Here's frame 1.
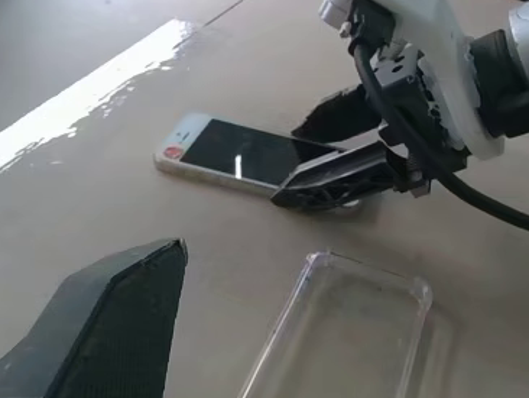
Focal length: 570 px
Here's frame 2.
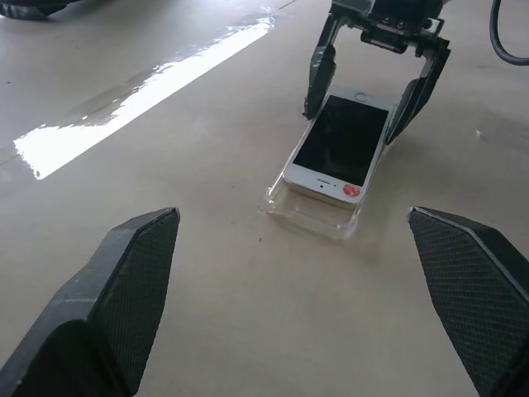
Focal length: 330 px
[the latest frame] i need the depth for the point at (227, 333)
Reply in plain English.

Roughly 0.148 meters.

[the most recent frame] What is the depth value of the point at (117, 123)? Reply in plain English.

0.262 meters from the camera.

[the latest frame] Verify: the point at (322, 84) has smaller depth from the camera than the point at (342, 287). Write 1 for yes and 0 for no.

0

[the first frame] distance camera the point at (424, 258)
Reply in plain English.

Roughly 0.268 meters from the viewpoint.

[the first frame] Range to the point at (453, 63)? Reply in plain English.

0.233 meters from the camera.

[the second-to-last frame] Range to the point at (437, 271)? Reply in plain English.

Approximately 0.261 meters.

